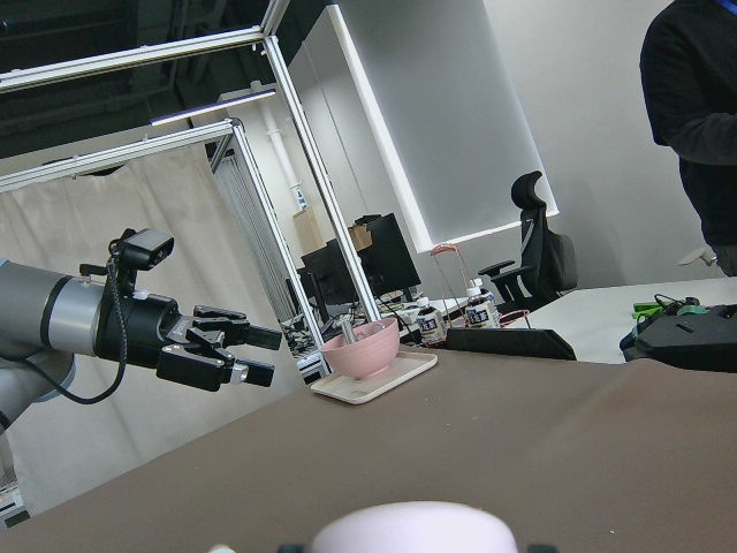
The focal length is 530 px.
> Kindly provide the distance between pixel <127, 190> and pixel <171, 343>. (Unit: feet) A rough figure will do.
Measured in 3D, the distance from pixel <127, 190> to pixel <171, 343> is 5 feet.
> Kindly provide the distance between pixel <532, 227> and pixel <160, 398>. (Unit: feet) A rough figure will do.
Measured in 3D, the distance from pixel <532, 227> to pixel <160, 398> is 7 feet.
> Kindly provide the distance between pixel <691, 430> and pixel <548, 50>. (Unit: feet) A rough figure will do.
Measured in 3D, the distance from pixel <691, 430> to pixel <548, 50> is 10 feet.
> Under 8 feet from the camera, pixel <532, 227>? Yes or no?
No.
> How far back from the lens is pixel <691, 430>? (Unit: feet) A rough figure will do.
The estimated depth of pixel <691, 430> from the camera is 2 feet.
